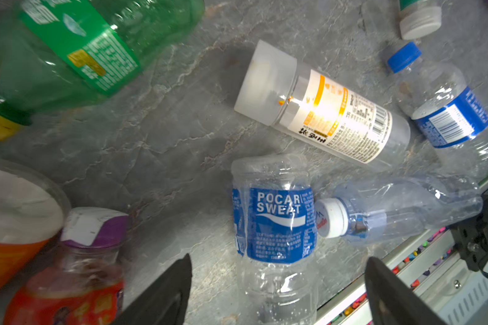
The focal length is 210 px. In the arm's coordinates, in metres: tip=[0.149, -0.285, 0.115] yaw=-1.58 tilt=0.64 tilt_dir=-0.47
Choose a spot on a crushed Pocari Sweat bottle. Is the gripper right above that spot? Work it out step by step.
Crushed Pocari Sweat bottle: at (273, 227)
Going straight down, the gripper lands at: (247, 237)
Offset right in the picture ≈ 0.016 m
Offset up in the picture ≈ 0.007 m
Picture right, in the arm's axes = (cos(yaw), sin(yaw)) = (cos(-1.58), sin(-1.58)) = (-0.009, -1.000)
Picture up, in the arm's axes = (-sin(yaw), cos(yaw)) = (1.000, -0.009)
Move = offset right × picture right + offset up × picture up = 0.016 × (-0.009, -1.000) + 0.007 × (1.000, -0.009) = (0.007, -0.016) m
Target = tip + move = (0.149, -0.285) + (0.007, -0.016) = (0.156, -0.301) m
Distance to move = √(0.007² + (-0.016)²) = 0.017 m
Lined up (within 0.02 m)? 0.017 < 0.02, so yes
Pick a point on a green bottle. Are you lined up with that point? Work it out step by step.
Green bottle: at (79, 41)
Going straight down, the gripper lands at: (247, 237)
Offset right in the picture ≈ -0.099 m
Offset up in the picture ≈ 0.111 m
Picture right, in the arm's axes = (cos(yaw), sin(yaw)) = (cos(-1.58), sin(-1.58)) = (-0.009, -1.000)
Picture up, in the arm's axes = (-sin(yaw), cos(yaw)) = (1.000, -0.009)
Move = offset right × picture right + offset up × picture up = -0.099 × (-0.009, -1.000) + 0.111 × (1.000, -0.009) = (0.112, 0.098) m
Target = tip + move = (0.149, -0.285) + (0.112, 0.098) = (0.261, -0.187) m
Distance to move = √(0.112² + 0.098²) = 0.149 m
Lined up (within 0.02 m)? 0.149 ≥ 0.02, so no
